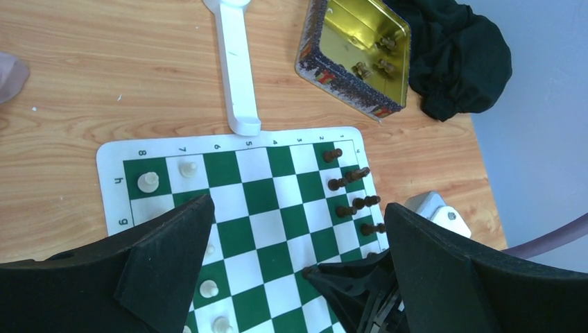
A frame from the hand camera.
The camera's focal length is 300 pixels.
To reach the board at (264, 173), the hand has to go left.
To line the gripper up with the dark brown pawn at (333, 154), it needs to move 4.2 centimeters to the right.
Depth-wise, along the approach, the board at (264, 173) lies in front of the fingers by 13.8 centimeters.
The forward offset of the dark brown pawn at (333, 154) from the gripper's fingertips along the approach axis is 18.4 centimeters.
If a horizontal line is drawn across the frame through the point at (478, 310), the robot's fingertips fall above it.
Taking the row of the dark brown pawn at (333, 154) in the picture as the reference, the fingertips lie below it.
